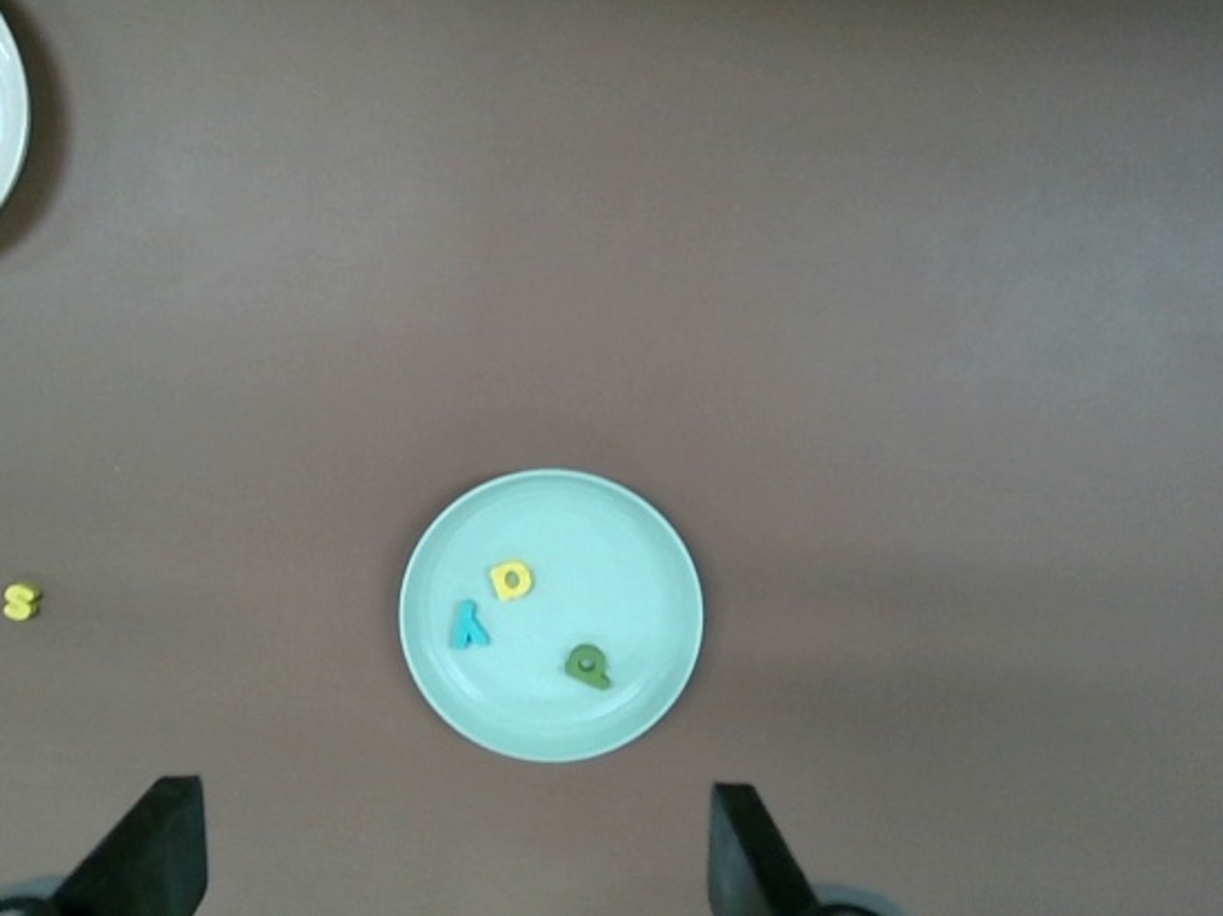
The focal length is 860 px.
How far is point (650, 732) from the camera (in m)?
0.60
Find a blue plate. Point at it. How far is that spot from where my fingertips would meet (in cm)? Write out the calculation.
Where the fingertips would meet: at (464, 801), depth ≈ 16.4 cm
Blue plate: at (612, 585), depth ≈ 57.9 cm
Forward = object depth − fingertip depth = 57.9 − 16.4 = 41.5 cm
Right of the fingertips ≈ 7.2 cm
Down from the fingertips ≈ 0.6 cm
Straight-line distance = √(forward² + right² + down²) = √(41.5² + 7.2² + 0.6²) = 42.1 cm
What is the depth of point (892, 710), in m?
0.59
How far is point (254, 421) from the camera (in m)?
0.58
